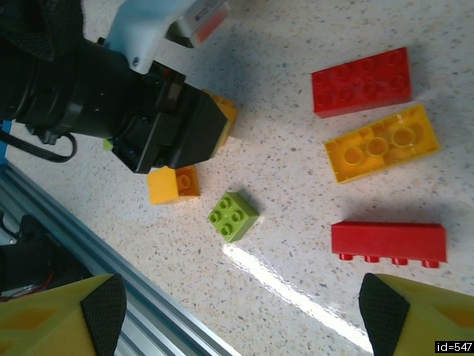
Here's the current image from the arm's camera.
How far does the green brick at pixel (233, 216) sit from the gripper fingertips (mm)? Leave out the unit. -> 154
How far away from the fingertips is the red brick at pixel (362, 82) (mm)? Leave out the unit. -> 168
